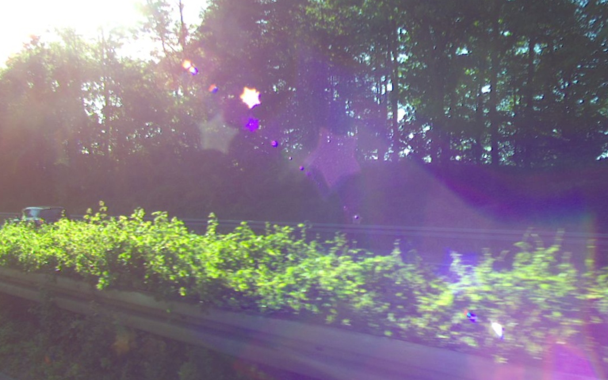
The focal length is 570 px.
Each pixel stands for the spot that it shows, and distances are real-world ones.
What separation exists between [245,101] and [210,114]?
5.86 meters

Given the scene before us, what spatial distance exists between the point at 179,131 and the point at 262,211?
23.4 ft

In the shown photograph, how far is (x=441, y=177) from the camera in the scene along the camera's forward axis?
25.6m

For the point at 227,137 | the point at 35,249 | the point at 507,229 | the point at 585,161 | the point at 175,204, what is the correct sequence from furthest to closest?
the point at 175,204 → the point at 227,137 → the point at 507,229 → the point at 585,161 → the point at 35,249

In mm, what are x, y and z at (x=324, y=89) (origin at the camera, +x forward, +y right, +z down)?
(28502, 1058, -4882)

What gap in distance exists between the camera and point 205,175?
3770 cm

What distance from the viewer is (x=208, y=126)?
3368 centimetres

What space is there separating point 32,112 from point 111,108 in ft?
18.2

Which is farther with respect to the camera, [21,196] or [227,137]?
[21,196]

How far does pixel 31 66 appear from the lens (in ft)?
142

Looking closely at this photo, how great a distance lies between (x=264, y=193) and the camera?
105ft

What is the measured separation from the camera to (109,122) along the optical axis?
4096 cm

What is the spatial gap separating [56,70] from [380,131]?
1148 inches

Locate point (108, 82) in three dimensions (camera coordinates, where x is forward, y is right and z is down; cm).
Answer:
(4550, -1525, -819)

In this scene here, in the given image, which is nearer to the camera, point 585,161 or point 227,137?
point 585,161

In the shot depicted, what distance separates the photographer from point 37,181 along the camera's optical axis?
48.3 m

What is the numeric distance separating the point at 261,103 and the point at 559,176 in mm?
14530

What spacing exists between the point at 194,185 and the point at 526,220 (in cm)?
2257

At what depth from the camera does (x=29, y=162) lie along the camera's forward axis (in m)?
47.5

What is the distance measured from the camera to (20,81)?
142ft

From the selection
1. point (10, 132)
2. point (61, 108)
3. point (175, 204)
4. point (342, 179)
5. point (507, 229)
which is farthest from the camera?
point (61, 108)

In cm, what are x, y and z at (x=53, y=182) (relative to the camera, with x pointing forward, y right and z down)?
(5047, -2156, -64)

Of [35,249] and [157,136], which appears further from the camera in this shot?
[157,136]
